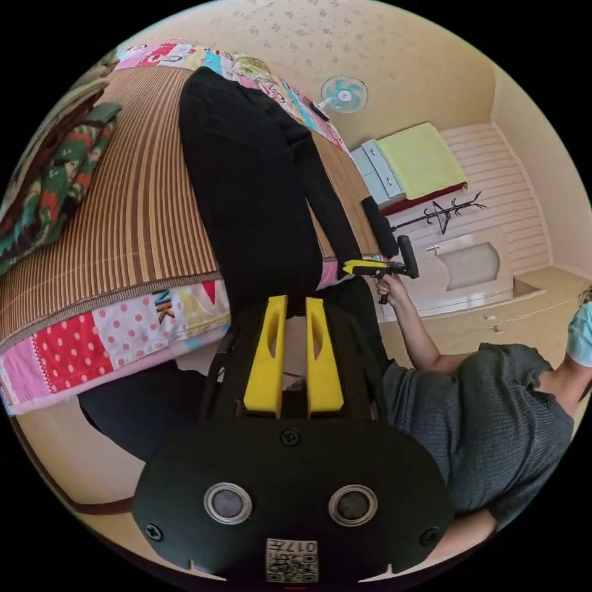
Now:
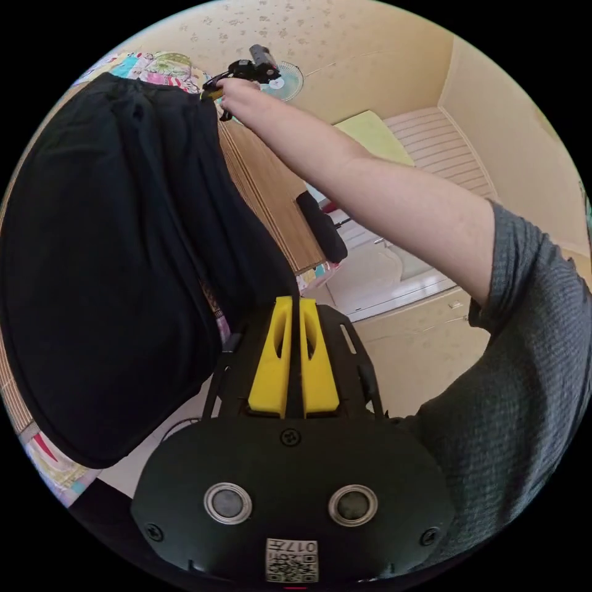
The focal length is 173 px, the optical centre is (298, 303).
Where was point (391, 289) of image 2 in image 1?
[436, 297]
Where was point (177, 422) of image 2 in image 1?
hidden
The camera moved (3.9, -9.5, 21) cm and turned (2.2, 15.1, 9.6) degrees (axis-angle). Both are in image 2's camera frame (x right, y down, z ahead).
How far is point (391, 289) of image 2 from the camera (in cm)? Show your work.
In image 1: (436, 297)
Lens distortion: too large to triangulate
Estimated depth ≈ 222.3 cm
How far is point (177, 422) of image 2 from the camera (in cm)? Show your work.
In image 1: hidden, so can't triangulate
Estimated depth ≈ 52.5 cm
